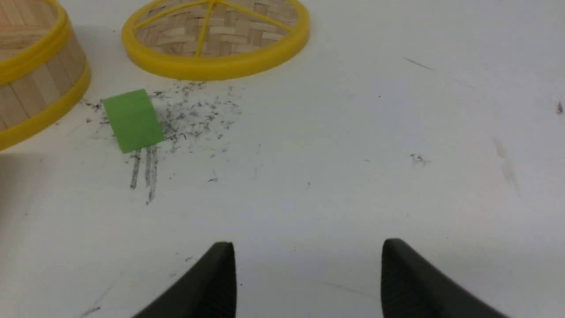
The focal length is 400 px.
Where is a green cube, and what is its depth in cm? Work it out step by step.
Pixel: (132, 117)
Edges: (123, 94), (143, 147)
Span in pixels = sqrt((143 - 123)^2 + (147 - 94)^2) = 57 px
Real span ≈ 4.6 cm
Distance = focal length * real span / span in pixels = 400 * 4.6 / 57 = 32.3 cm
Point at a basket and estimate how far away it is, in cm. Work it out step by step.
Pixel: (197, 40)
Edges: (122, 40), (307, 40)
Span in pixels = 307 - 122 = 185 px
Real span ≈ 20.7 cm
Distance = focal length * real span / span in pixels = 400 * 20.7 / 185 = 44.8 cm
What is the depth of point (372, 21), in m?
0.503
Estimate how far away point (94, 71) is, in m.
0.434
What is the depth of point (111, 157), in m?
0.329
